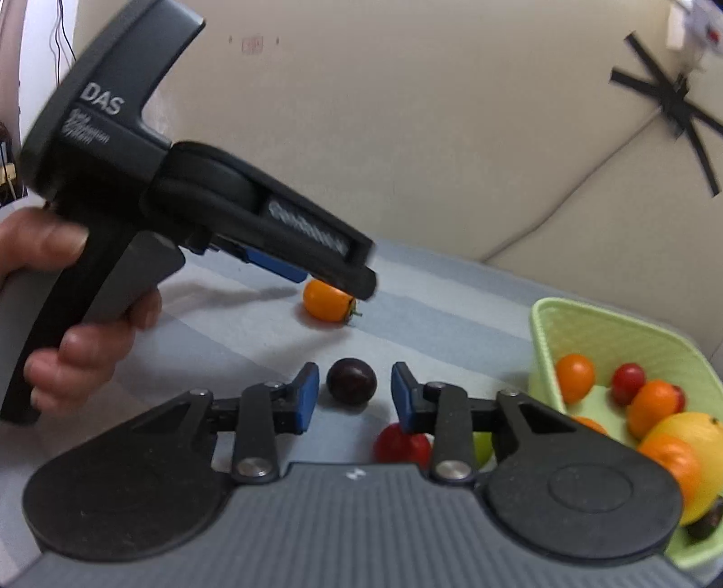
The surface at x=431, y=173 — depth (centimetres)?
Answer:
Around 32.6 centimetres.
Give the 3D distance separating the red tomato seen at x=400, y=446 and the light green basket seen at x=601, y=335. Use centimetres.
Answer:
I'd say 16.5 centimetres.
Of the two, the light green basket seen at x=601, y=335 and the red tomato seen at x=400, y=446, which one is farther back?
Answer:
The light green basket, by depth.
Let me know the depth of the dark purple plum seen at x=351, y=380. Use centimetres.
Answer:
That's 14.1 centimetres.
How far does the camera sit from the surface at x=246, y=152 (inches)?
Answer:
The depth is 14.3 inches.
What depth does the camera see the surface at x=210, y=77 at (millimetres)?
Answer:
I'd estimate 334 millimetres.
